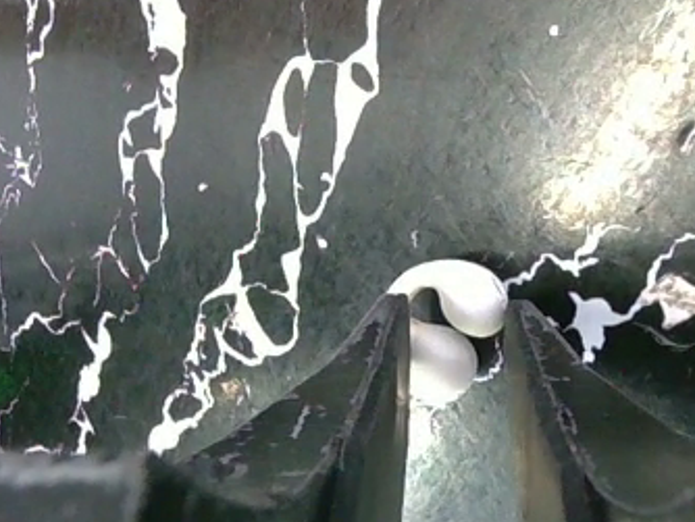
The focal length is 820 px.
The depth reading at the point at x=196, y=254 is 209 mm.
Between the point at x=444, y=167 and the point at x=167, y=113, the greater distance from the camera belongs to the point at x=167, y=113.
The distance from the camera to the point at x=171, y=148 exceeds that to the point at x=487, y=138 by 61 mm.
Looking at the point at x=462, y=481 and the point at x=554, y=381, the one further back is the point at x=462, y=481.
